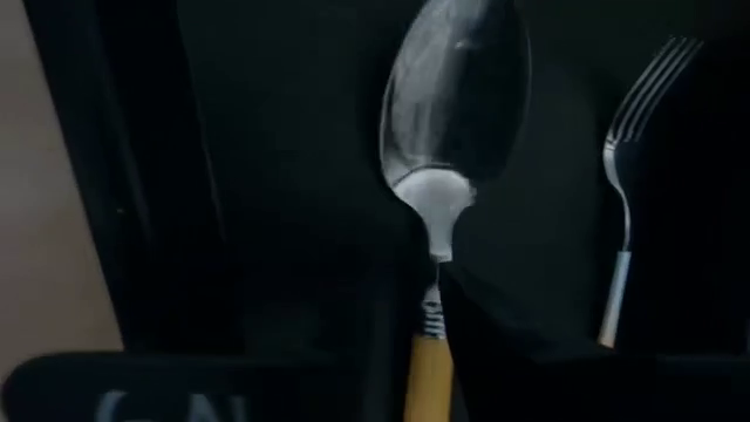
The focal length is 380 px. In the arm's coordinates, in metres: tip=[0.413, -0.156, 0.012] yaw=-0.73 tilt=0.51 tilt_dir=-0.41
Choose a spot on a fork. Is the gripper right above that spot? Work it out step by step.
Fork: pixel (631, 134)
Spot straight below the gripper: (388, 266)
Gap right in the picture ≈ 0.094 m
Gap up in the picture ≈ 0.042 m
Picture right, in the arm's axes = (cos(yaw), sin(yaw)) = (cos(-0.73), sin(-0.73)) = (0.745, -0.667)
Picture up, in the arm's axes = (-sin(yaw), cos(yaw)) = (0.667, 0.745)
Move = gap right · picture right + gap up · picture up = 0.094 · (0.745, -0.667) + 0.042 · (0.667, 0.745) = (0.098, -0.031) m
Target = tip + move = (0.413, -0.156) + (0.098, -0.031) = (0.511, -0.187) m
Distance to move = √(0.098² + (-0.031)²) = 0.103 m
Lined up (within 0.02 m)? 0.103 ≥ 0.02, so no
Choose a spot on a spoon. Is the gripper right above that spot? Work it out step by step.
Spoon: pixel (457, 89)
Spot straight below the gripper: (388, 266)
Gap right in the picture ≈ 0.019 m
Gap up in the picture ≈ 0.055 m
Picture right, in the arm's axes = (cos(yaw), sin(yaw)) = (cos(-0.73), sin(-0.73)) = (0.745, -0.667)
Picture up, in the arm's axes = (-sin(yaw), cos(yaw)) = (0.667, 0.745)
Move = gap right · picture right + gap up · picture up = 0.019 · (0.745, -0.667) + 0.055 · (0.667, 0.745) = (0.051, 0.028) m
Target = tip + move = (0.413, -0.156) + (0.051, 0.028) = (0.464, -0.128) m
Distance to move = √(0.051² + 0.028²) = 0.058 m
Lined up (within 0.02 m)? 0.058 ≥ 0.02, so no
